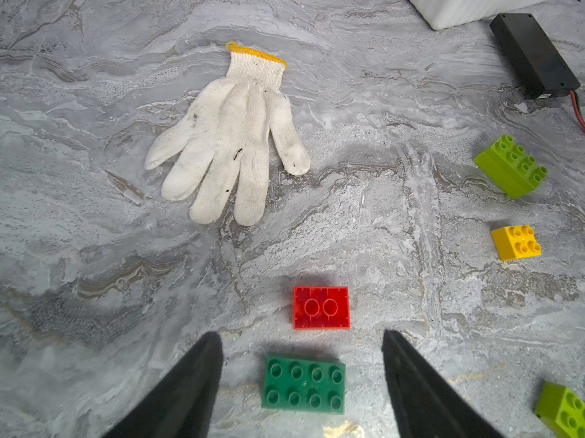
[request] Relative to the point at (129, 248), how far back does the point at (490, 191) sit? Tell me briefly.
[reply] Something like 52 mm.
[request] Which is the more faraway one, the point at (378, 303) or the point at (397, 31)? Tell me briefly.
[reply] That would be the point at (397, 31).
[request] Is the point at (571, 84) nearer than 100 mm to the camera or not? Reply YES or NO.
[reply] NO
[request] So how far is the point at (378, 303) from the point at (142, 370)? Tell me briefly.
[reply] 207 mm or so.
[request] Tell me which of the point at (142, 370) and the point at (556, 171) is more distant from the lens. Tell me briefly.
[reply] The point at (556, 171) is deeper.
